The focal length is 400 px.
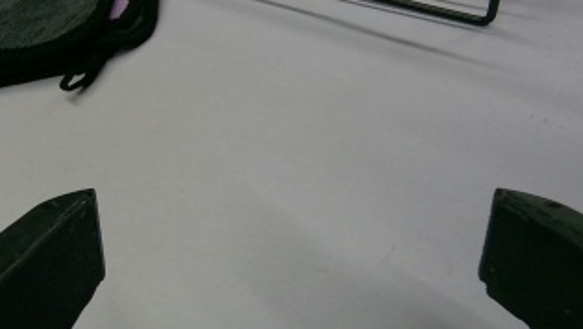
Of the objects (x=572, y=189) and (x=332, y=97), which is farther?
(x=332, y=97)

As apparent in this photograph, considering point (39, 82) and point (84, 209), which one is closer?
point (84, 209)

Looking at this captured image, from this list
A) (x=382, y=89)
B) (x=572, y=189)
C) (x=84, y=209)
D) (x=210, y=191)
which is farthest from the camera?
(x=382, y=89)

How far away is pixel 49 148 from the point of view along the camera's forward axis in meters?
0.212

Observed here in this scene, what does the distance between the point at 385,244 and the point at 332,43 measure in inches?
4.89

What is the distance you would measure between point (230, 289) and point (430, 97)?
0.391 ft

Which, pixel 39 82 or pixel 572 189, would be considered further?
pixel 39 82

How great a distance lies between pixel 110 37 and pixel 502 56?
232 mm

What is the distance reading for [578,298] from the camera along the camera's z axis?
2.86 inches

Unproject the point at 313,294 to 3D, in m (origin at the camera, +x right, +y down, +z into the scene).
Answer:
(0.007, 0.044, 0.135)

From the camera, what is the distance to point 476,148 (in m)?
0.162

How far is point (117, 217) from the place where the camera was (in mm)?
172

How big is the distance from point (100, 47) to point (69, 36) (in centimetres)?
2.2

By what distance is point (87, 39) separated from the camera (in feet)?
0.859

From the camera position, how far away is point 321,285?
0.137 metres

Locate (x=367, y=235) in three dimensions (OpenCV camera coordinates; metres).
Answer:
(0.027, 0.025, 0.146)

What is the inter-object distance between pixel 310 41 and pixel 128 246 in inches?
5.75

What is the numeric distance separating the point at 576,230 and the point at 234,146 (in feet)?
0.451

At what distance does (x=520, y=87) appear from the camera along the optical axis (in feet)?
0.584

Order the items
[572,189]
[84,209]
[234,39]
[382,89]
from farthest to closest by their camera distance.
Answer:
1. [234,39]
2. [382,89]
3. [572,189]
4. [84,209]

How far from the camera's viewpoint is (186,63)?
0.784 feet

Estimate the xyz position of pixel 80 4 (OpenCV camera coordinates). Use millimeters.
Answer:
(-153, -117, 281)

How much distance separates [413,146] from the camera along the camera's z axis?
16.8cm
